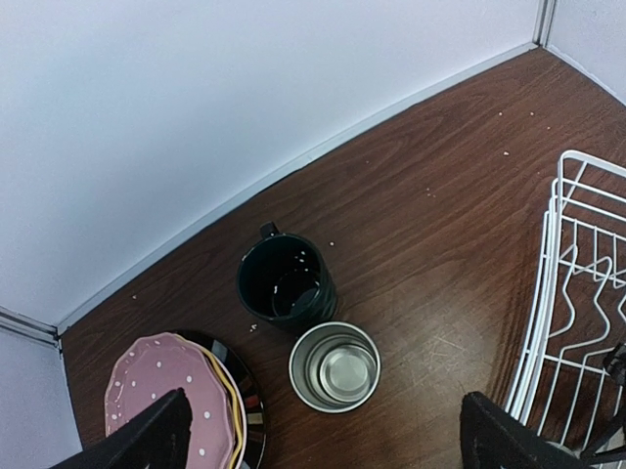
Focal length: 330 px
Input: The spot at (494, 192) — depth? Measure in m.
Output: Around 0.39 metres.
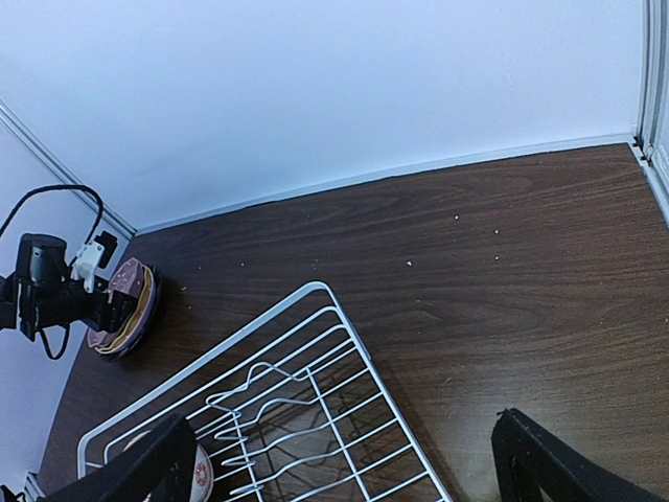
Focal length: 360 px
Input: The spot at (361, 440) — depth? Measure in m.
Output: Around 0.32 metres.
